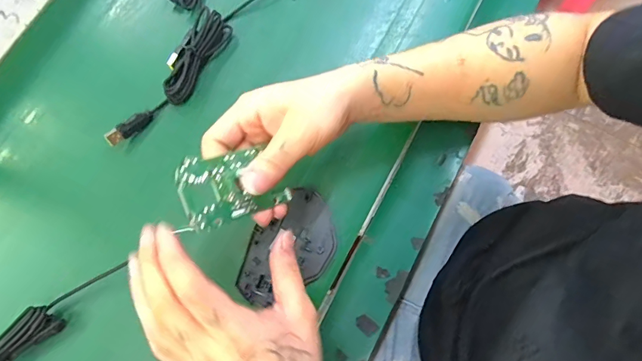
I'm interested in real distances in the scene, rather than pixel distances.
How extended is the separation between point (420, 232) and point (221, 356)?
20.4 cm

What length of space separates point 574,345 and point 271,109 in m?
0.269

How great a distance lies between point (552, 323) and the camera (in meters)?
0.307

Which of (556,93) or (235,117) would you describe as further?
(556,93)

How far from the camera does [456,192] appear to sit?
0.546 m

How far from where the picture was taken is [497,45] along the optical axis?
326mm

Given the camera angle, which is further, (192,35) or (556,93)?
(192,35)

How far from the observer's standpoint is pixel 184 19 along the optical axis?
45.6cm

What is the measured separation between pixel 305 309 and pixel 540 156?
3.714 ft

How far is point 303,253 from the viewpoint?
37.0 centimetres

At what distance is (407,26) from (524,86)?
0.487ft

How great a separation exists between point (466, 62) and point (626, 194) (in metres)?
1.158

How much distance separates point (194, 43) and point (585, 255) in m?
0.382

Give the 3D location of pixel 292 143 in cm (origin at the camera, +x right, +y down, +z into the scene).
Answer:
(-2.0, -2.5, 27.7)

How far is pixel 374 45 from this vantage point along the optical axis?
424 mm

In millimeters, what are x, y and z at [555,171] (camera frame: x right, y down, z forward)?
(684, -25, 1189)

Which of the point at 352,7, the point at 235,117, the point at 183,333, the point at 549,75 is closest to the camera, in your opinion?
the point at 183,333

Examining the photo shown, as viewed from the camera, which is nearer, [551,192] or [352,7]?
[352,7]

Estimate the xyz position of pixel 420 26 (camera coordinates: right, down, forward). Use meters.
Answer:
(0.105, -0.162, 0.429)

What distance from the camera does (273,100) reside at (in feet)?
0.946

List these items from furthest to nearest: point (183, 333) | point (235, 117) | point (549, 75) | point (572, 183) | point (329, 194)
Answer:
point (572, 183)
point (329, 194)
point (549, 75)
point (235, 117)
point (183, 333)

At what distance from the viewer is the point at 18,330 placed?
1.110 feet

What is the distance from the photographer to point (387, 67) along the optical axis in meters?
0.316
